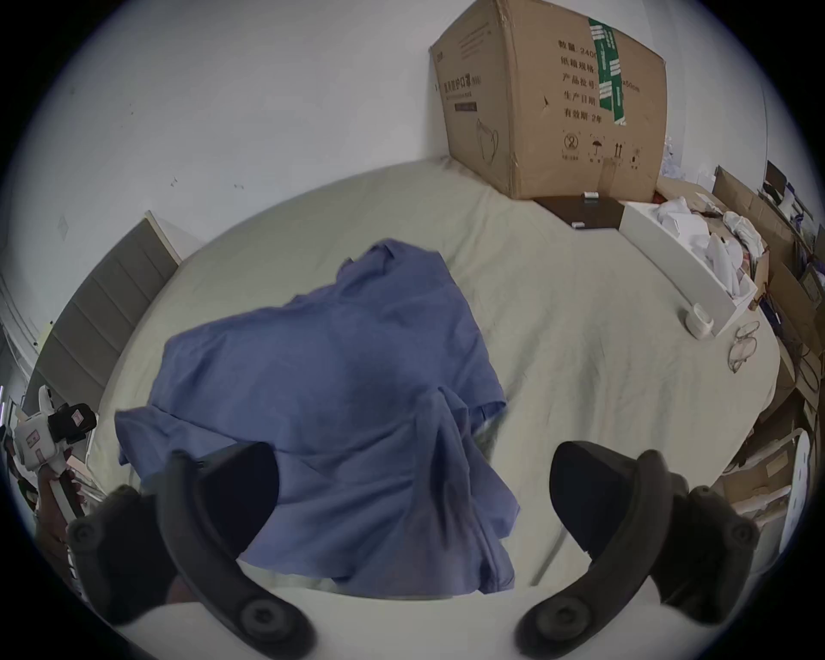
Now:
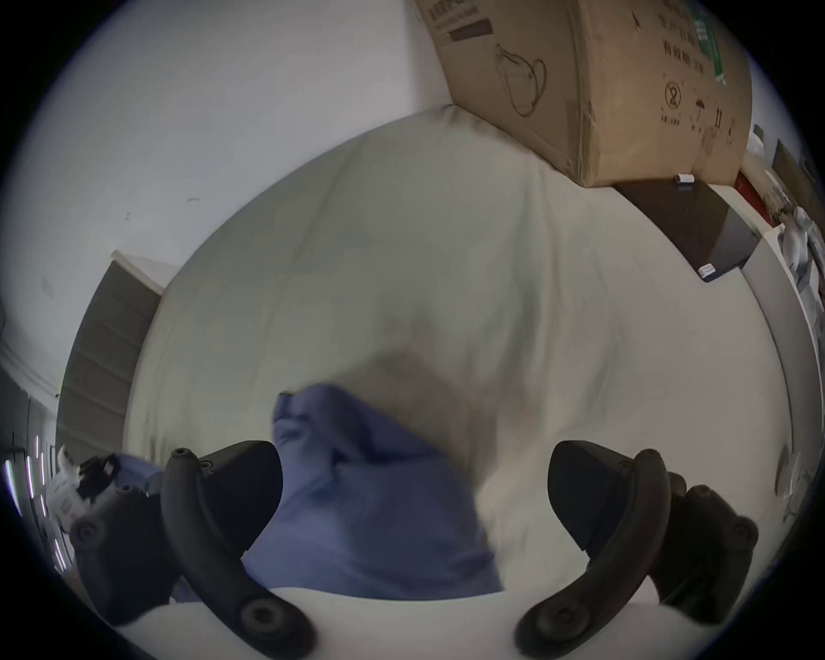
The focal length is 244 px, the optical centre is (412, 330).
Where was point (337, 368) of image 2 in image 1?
hidden
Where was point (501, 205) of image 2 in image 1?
[465, 203]
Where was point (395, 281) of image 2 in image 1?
[412, 224]
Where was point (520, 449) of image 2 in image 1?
[468, 261]
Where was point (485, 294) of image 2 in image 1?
[454, 226]
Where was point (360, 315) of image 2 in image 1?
[394, 233]
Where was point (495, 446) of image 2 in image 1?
[457, 260]
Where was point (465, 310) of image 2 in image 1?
[445, 230]
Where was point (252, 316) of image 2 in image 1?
[316, 241]
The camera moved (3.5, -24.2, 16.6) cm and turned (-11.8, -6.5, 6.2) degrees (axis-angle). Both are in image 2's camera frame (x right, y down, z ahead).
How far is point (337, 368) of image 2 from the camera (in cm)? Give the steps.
Same point in image 1: hidden, so can't triangulate
Estimated depth ≈ 19.4 cm
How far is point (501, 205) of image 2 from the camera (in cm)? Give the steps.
Same point in image 1: (465, 203)
Lens distortion: too large to triangulate
Estimated depth ≈ 22.2 cm
